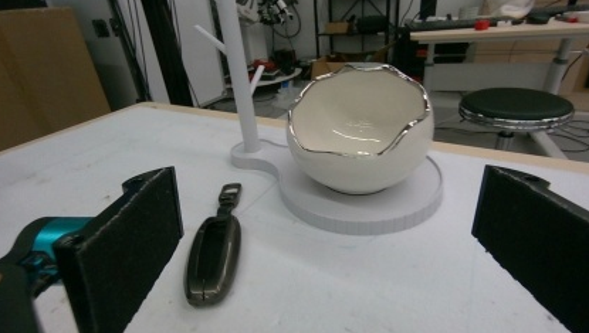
1. Of the point at (420, 275) and the point at (21, 108), which one is farther from the camera?
the point at (21, 108)
2. Work out how far the dark key fob is from the camera's viewpoint.
23.5 centimetres
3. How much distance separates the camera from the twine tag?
no twine tag in this image
4. So how far away from us is the white egg-shaped bowl in this picture?
33.7 centimetres
